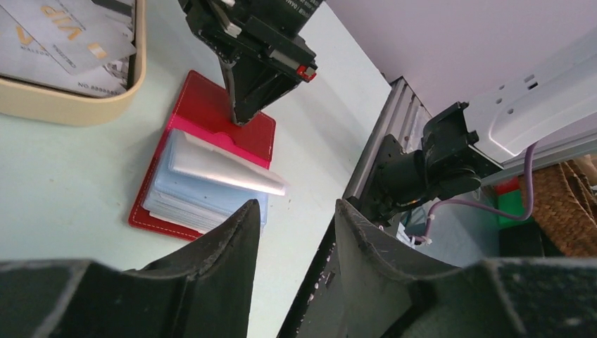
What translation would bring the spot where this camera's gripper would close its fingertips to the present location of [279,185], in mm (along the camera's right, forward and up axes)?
(-16, 98, 5)

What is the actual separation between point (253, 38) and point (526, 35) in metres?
0.546

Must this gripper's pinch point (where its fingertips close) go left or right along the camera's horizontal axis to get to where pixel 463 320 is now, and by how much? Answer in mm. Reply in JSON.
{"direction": "right", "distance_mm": 22}

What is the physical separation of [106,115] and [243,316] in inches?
7.03

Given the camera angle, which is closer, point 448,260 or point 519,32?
point 448,260

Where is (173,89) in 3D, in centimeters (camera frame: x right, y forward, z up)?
(-11.5, 27.4, 7.4)

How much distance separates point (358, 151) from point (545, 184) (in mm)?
431

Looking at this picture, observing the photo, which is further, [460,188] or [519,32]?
[519,32]

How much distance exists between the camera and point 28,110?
182mm

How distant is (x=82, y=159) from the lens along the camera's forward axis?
8.14 inches

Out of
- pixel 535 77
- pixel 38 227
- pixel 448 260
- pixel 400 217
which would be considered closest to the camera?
pixel 38 227

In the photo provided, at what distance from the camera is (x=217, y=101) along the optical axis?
0.972ft

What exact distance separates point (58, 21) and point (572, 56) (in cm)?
39.9

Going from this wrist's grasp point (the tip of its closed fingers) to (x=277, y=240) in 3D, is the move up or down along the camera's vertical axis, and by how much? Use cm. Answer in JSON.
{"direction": "down", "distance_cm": 4.9}

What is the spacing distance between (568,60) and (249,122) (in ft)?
0.956

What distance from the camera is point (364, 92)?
1.679 ft

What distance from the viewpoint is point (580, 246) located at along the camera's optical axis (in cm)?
58.4

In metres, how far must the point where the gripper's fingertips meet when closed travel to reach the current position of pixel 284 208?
0.160

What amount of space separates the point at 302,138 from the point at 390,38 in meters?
0.379

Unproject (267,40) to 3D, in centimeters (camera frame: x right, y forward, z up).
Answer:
(-2.2, 20.3, 8.7)

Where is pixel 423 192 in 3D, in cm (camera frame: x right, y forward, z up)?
(15.5, 38.0, -2.8)

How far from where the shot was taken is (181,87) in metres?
0.280

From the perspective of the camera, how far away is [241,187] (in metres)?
0.240

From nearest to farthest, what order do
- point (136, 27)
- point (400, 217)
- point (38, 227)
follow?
point (38, 227), point (136, 27), point (400, 217)

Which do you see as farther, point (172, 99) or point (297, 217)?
point (297, 217)

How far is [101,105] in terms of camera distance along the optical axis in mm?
190

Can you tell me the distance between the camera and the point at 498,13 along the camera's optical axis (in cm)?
51.7
